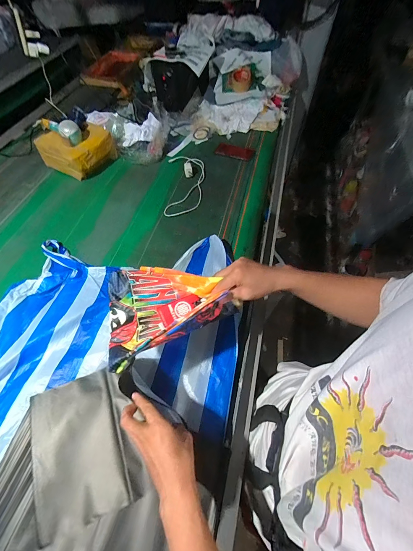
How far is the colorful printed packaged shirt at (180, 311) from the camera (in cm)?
50.9
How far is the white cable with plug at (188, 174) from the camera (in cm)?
95.4
